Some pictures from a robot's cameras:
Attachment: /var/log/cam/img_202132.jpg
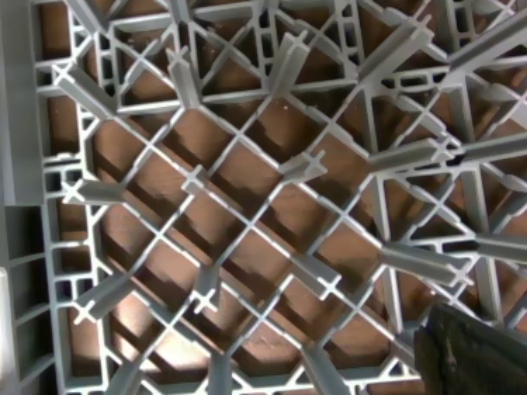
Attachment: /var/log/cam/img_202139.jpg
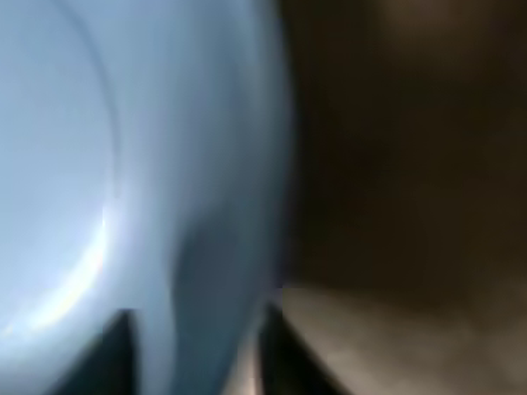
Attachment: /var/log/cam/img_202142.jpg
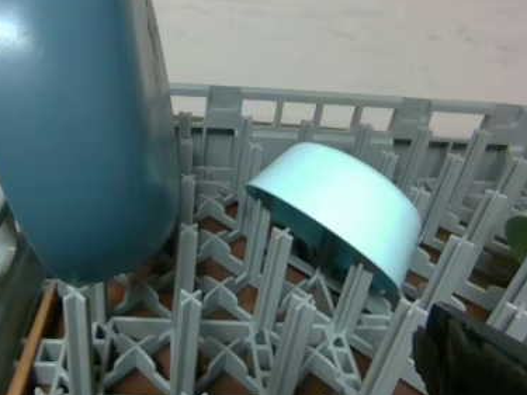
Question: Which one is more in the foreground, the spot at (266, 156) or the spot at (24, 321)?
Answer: the spot at (24, 321)

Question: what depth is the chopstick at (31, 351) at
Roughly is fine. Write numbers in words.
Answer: two hundred forty-nine millimetres

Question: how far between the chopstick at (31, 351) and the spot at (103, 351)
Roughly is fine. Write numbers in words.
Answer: forty-one millimetres

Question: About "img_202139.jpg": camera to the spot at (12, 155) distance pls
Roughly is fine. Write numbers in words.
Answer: one hundred twelve millimetres

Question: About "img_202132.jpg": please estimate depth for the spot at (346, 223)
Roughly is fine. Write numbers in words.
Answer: two hundred ninety millimetres

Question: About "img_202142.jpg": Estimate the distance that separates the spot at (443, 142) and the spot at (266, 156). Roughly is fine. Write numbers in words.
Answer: one hundred eighty-three millimetres

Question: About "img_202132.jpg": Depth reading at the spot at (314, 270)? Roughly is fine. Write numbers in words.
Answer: two hundred sixty-four millimetres

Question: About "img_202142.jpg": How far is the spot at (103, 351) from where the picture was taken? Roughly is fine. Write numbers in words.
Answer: two hundred sixty-three millimetres

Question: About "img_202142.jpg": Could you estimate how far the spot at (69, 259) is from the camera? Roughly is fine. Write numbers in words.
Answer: one hundred seventy-three millimetres

